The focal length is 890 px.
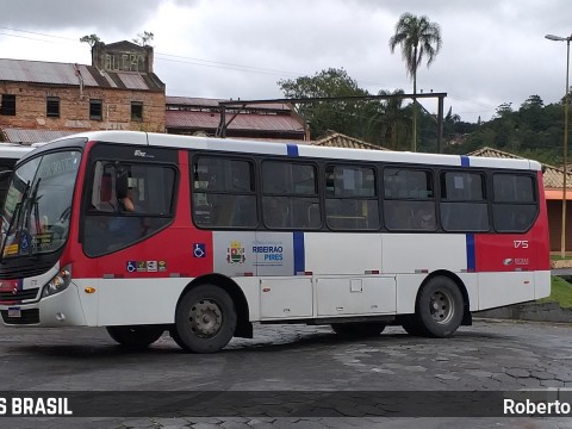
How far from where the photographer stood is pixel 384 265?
14.6 m

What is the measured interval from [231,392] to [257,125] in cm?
5511

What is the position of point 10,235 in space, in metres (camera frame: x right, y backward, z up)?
(-3.79, -12.16, -0.29)

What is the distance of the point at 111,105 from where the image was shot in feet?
188

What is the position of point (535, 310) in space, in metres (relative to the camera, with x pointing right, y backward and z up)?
(7.02, -25.14, -2.70)

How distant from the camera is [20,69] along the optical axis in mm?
57191

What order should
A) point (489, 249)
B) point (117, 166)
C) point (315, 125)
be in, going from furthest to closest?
1. point (315, 125)
2. point (489, 249)
3. point (117, 166)

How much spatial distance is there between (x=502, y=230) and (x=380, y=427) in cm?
880

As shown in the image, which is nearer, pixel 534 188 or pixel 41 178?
pixel 41 178

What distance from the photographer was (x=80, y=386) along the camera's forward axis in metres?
9.63

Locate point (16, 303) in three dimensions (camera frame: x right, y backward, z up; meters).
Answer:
(-3.57, -11.73, -1.18)

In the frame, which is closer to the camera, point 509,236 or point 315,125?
point 509,236

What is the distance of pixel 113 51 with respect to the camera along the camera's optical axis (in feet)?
202

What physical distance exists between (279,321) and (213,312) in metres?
1.12

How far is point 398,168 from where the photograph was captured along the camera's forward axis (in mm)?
14975

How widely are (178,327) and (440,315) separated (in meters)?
5.26

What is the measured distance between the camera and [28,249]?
11.7m

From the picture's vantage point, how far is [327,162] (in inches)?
551

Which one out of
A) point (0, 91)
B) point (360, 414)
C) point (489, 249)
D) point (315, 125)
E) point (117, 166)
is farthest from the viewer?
point (315, 125)

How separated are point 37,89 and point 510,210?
44.2m

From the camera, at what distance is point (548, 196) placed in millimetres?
42250

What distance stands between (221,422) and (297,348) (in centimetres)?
585

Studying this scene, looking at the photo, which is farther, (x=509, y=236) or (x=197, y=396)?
(x=509, y=236)
